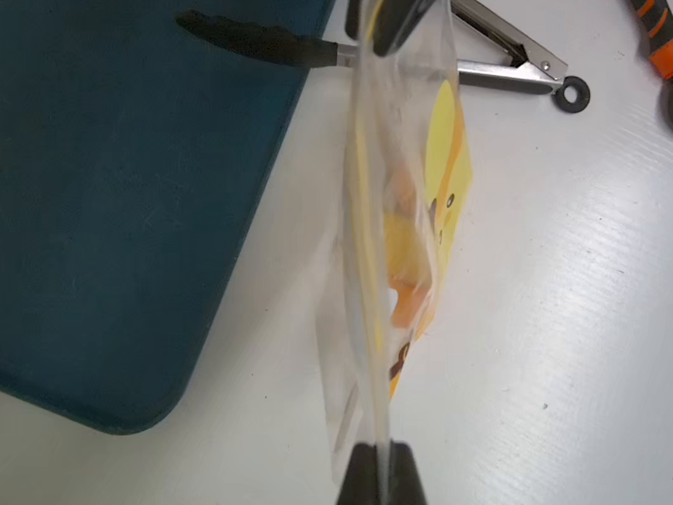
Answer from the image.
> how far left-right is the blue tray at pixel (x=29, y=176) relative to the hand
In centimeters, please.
Left: 22.0 centimeters.
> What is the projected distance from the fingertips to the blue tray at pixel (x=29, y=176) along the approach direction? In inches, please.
About 7.3 inches.
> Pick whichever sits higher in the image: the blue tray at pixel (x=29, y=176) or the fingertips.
The blue tray at pixel (x=29, y=176).
